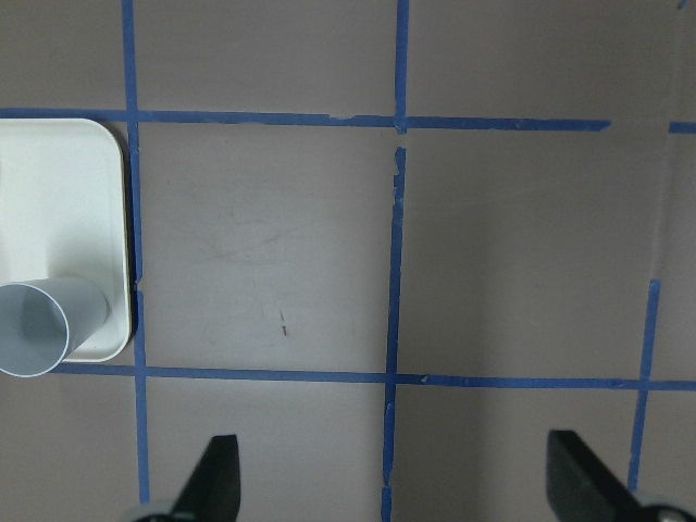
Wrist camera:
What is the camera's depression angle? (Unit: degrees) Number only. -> 82
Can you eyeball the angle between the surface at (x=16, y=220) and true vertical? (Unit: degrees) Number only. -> 90
